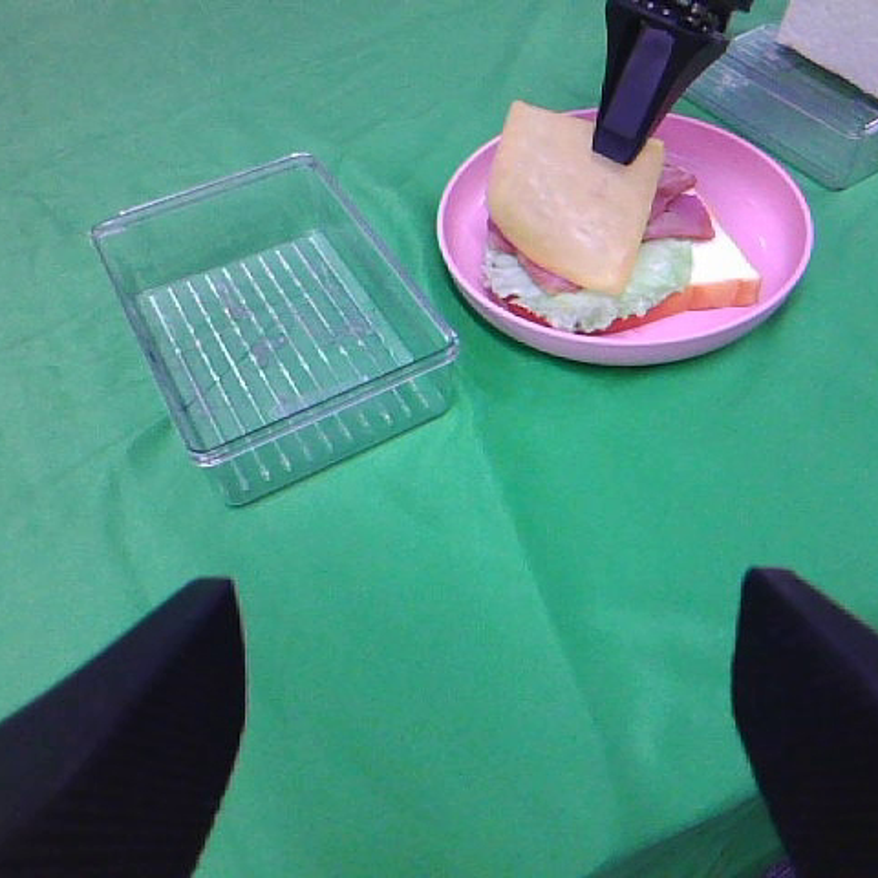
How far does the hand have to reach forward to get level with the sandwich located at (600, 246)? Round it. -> The sandwich located at (600, 246): 0.37 m.
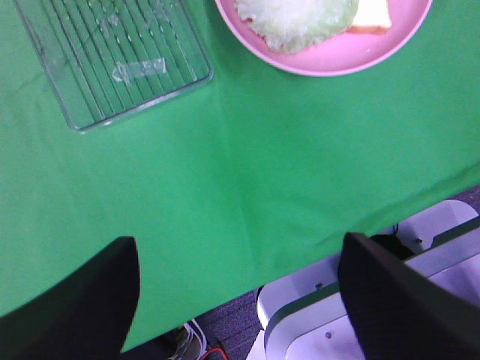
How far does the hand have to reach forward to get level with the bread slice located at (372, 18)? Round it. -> The bread slice located at (372, 18): 0.28 m.
